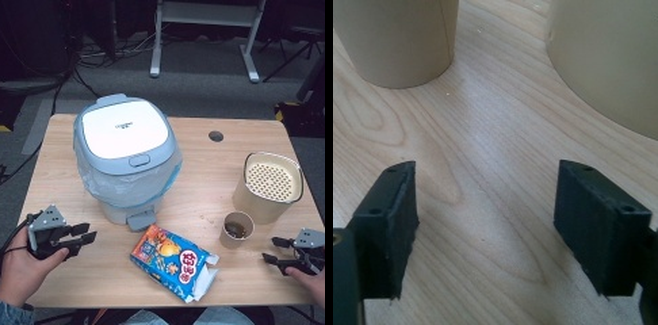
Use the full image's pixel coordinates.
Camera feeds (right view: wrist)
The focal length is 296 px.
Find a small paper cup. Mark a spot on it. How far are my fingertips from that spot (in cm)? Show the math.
Where the fingertips would meet: at (484, 179), depth ≈ 11.2 cm
Small paper cup: at (392, 37), depth ≈ 11.7 cm
Forward = object depth - fingertip depth = 11.7 - 11.2 = 0.5 cm
Right of the fingertips ≈ -3.7 cm
Down from the fingertips ≈ -5.7 cm
Straight-line distance = √(forward² + right² + down²) = √(0.5² + (-3.7)² + (-5.7)²) = 6.8 cm
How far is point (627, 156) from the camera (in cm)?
12.2
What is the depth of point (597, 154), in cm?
12.3
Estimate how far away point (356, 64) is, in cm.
13.9
